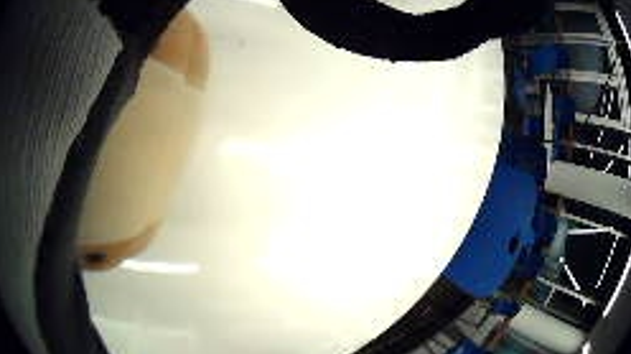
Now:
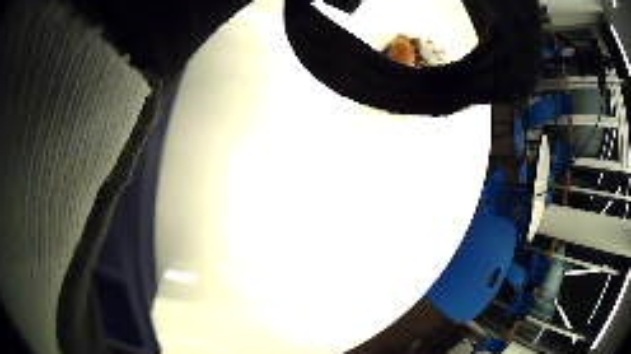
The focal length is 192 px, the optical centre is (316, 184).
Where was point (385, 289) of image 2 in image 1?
[392, 275]
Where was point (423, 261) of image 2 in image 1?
[444, 226]
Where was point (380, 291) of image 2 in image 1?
[384, 280]
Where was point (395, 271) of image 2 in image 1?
[406, 246]
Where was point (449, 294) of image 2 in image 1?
[468, 263]
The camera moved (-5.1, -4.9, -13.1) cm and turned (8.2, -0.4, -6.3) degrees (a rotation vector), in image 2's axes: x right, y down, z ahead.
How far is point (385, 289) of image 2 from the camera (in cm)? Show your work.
In image 1: (392, 275)
Lens distortion: too large to triangulate
Depth ≈ 31.5 cm
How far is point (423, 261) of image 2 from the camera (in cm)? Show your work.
In image 1: (444, 226)
Lens distortion: too large to triangulate
Depth ≈ 35.7 cm
